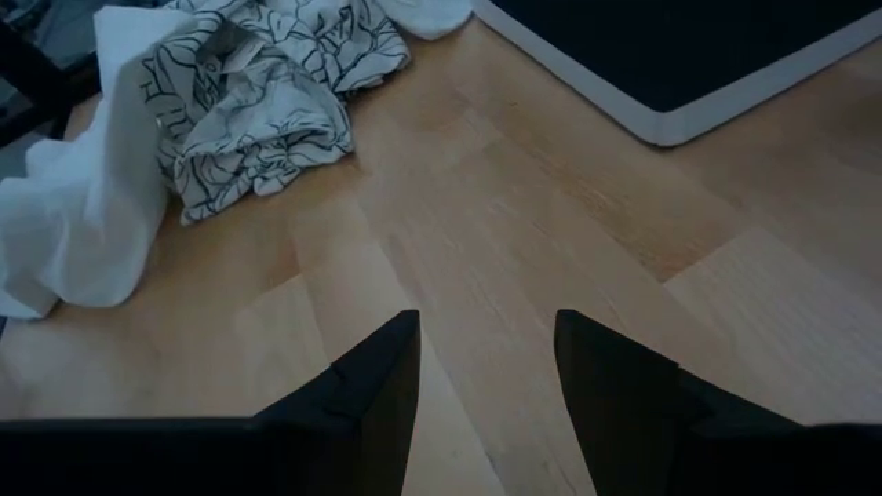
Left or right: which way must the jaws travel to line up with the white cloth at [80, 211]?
left
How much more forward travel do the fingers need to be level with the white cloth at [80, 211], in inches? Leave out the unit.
5.7
